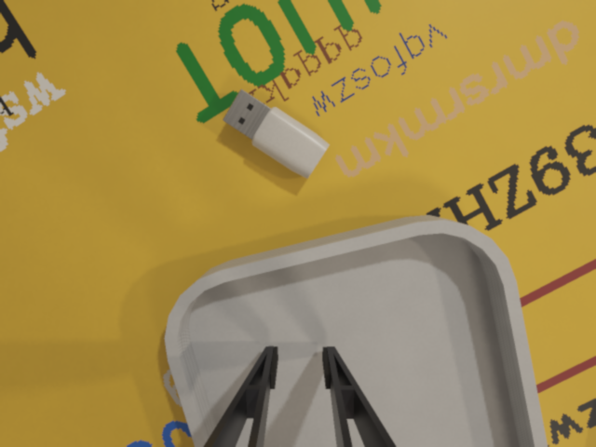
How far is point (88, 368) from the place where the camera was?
0.139 metres

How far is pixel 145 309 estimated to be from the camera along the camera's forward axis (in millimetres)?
135

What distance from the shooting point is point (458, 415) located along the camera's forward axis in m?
0.133

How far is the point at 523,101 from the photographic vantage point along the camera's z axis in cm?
12.1

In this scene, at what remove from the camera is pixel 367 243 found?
4.48 inches

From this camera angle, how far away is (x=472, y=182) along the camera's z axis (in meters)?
0.125

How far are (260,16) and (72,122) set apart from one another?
76 mm

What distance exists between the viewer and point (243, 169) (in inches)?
5.00

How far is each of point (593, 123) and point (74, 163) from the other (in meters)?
0.182

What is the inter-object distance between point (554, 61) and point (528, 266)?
0.070 m

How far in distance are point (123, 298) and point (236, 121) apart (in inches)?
3.11

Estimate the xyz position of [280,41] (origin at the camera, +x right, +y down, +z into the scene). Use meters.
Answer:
(-0.006, -0.062, 0.121)

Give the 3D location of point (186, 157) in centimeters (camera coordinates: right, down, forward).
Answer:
(-4.0, -2.3, 12.7)

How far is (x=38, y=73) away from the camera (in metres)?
0.125
